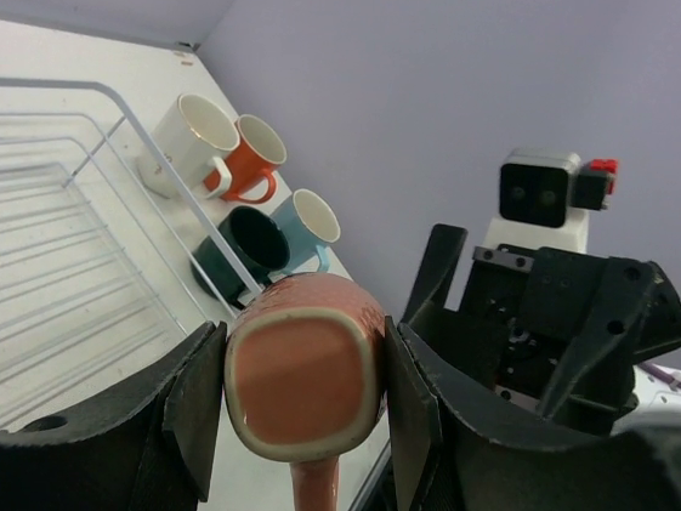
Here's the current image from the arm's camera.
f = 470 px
Query: For this image, determine the depth of pixel <112, 396>. Use centimeters.
Result: 8.5 centimeters
Query: From the camera, how far is pixel <130, 421> (centimeters)?
Result: 7.2 centimeters
Query: distance from camera to pixel <250, 228> (centimeters)?
Result: 57.7 centimeters
Query: Which one is closer to the lens, pixel <131, 472> or pixel <396, 69>, in this image?
Result: pixel <131, 472>
Query: the depth at pixel <459, 58> (centimeters)?
Result: 73.0 centimeters
